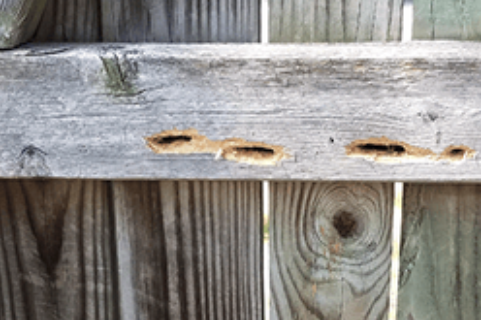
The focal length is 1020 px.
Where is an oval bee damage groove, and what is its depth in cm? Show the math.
Location: (216, 148)
Edges: (146, 138), (288, 156)
Span in the image = √((288 - 146)² + (156 - 138)²) = 143 px
Physical span ≈ 9.6 cm
Depth = focal length · physical span / span in the image = 1020 · 9.6 / 143 = 68.5 cm
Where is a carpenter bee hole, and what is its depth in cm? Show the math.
Location: (251, 154)
Edges: (222, 150), (282, 156)
Span in the image = √((282 - 222)² + (156 - 150)²) = 60 px
Physical span ≈ 4.1 cm
Depth = focal length · physical span / span in the image = 1020 · 4.1 / 60 = 69.7 cm
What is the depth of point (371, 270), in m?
0.757
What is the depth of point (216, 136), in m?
0.682
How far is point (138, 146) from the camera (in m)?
0.688
